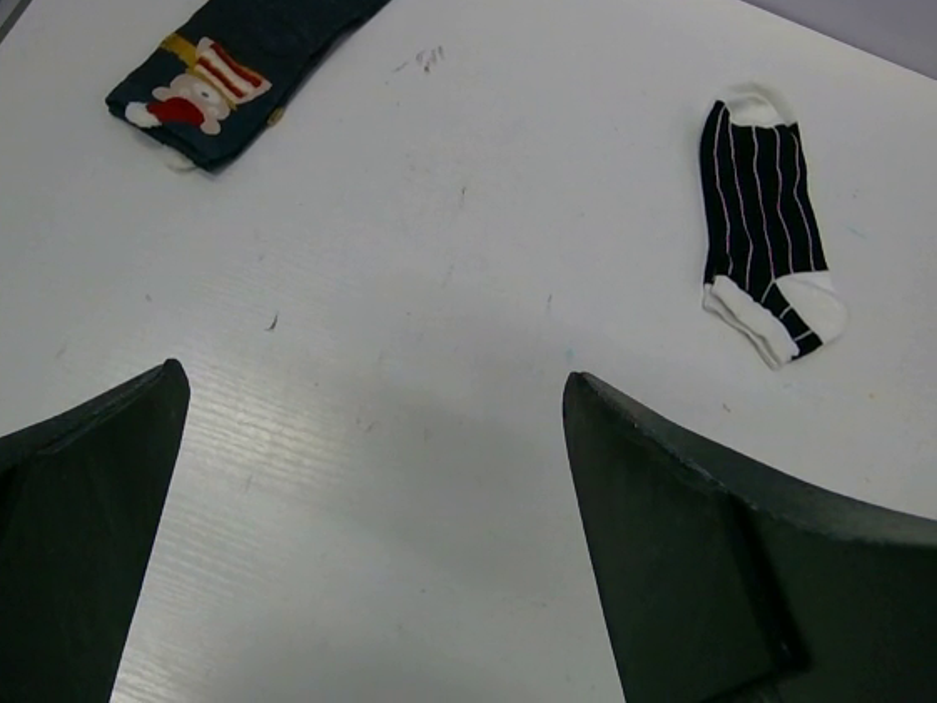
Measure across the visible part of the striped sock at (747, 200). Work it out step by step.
Physical span ~ 18.6 cm
Endpoints: (722, 103), (789, 361)
Span in pixels = sqrt((789 - 722)**2 + (361 - 103)**2) = 267 px
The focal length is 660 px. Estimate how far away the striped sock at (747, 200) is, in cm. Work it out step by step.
Depth = focal length * physical span / span in pixels = 660 * 18.6 / 267 = 46.0 cm
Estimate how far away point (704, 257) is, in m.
0.431
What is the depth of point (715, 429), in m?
0.391
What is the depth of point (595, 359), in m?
0.393
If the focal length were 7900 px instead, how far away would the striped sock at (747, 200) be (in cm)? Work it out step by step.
Depth = focal length * physical span / span in pixels = 7900 * 18.6 / 267 = 550.3 cm
